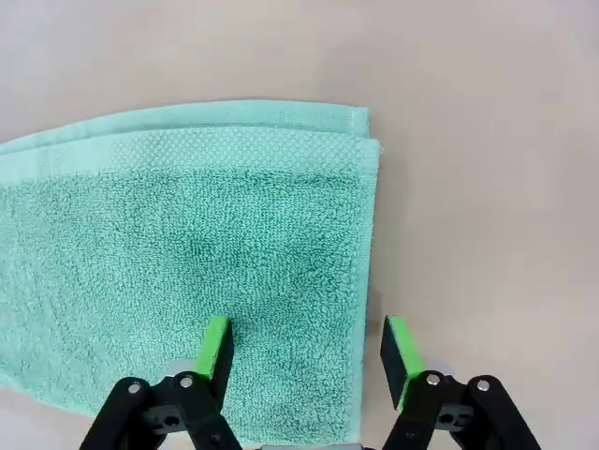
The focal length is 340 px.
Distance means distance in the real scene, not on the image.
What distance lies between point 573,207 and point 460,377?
0.366 feet

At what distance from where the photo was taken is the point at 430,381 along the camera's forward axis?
0.091 meters

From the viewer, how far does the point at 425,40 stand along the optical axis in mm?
126

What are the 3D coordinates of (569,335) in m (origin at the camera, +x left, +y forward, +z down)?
(-0.165, 0.154, 0.063)

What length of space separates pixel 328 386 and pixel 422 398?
7.3 centimetres

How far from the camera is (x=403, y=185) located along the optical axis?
14.1cm

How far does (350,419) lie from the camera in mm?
150

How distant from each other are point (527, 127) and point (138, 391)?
18.9 cm

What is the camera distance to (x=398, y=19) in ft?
0.408

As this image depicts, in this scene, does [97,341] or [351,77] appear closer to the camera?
[351,77]

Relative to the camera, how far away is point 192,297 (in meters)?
0.148

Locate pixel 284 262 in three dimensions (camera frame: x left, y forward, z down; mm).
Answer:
(6, 140, 12)

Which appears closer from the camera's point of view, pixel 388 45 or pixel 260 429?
pixel 388 45

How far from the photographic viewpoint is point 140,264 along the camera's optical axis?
0.146 m

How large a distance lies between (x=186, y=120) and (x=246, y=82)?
0.101 ft

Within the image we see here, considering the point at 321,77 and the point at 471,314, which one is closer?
the point at 321,77

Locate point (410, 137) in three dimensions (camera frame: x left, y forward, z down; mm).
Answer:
(-47, 136, -41)

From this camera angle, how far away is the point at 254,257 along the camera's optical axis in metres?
0.140

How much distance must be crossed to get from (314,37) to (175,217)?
98 mm

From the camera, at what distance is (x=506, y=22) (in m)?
0.119

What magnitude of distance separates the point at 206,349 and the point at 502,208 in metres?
0.142
